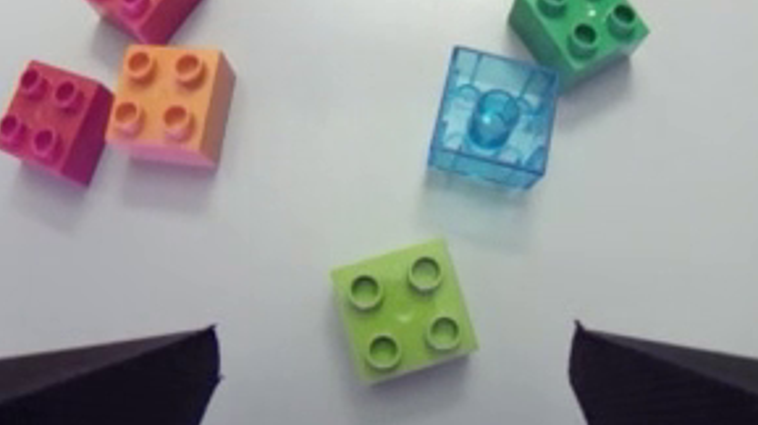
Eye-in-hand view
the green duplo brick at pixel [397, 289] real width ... 3.1 centimetres
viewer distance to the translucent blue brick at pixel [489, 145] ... 16.0 centimetres
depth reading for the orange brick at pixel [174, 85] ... 16.5 centimetres
